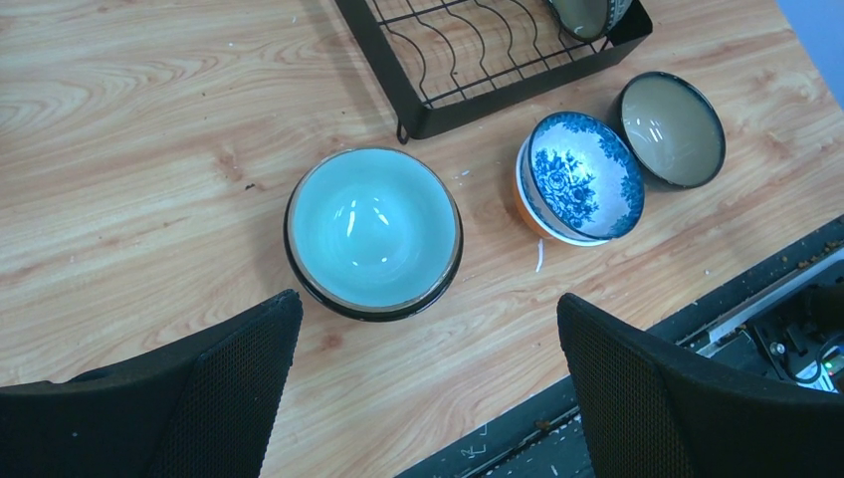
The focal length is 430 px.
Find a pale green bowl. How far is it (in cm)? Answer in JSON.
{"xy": [373, 231], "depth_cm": 33.6}
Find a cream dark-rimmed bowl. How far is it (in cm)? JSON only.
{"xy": [672, 129], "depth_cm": 44.9}
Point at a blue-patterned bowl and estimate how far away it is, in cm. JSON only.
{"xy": [582, 174], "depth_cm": 41.2}
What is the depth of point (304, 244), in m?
0.295
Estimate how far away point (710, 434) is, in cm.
6.7
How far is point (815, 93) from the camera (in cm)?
59.4
